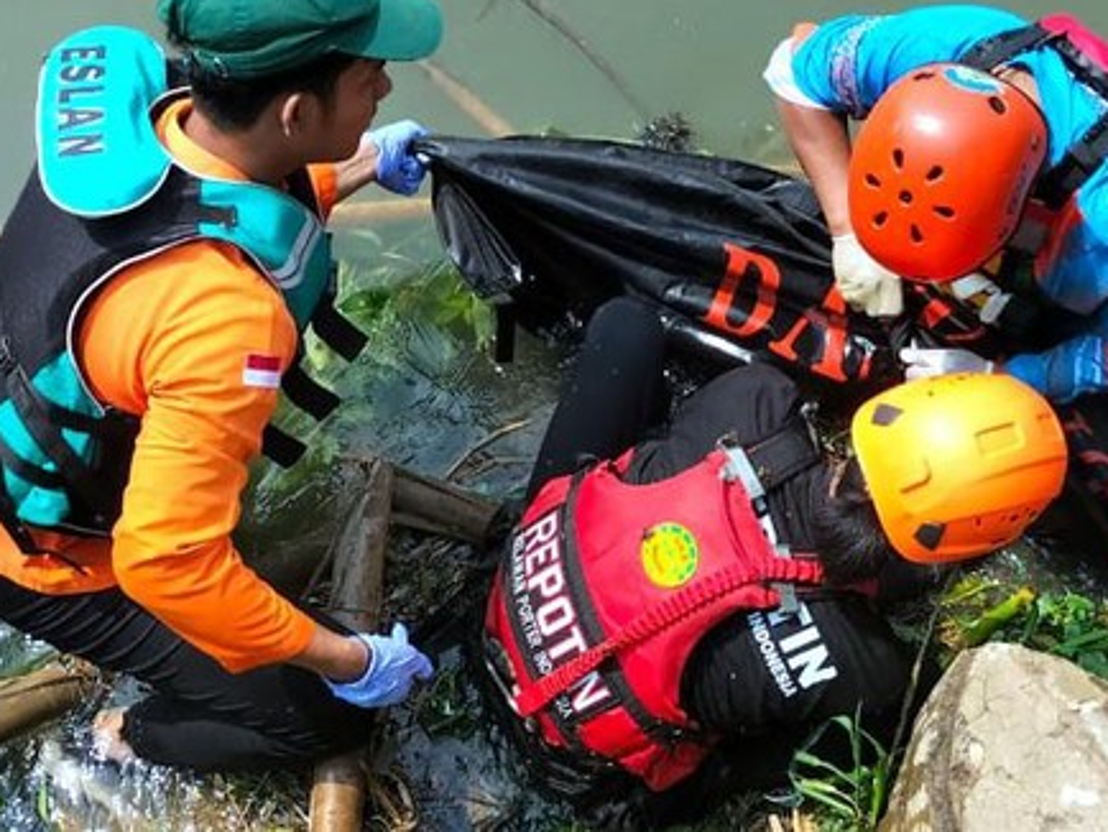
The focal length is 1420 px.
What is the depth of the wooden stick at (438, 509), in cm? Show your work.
Edges: (390, 492), (492, 524)
True span ≈ 24.3 cm
Apparent span = sqrt((492 - 390)^2 + (524 - 492)^2) = 107 px
Distance = focal length * true span / apparent span = 1420 * 24.3 / 107 = 322.5 cm
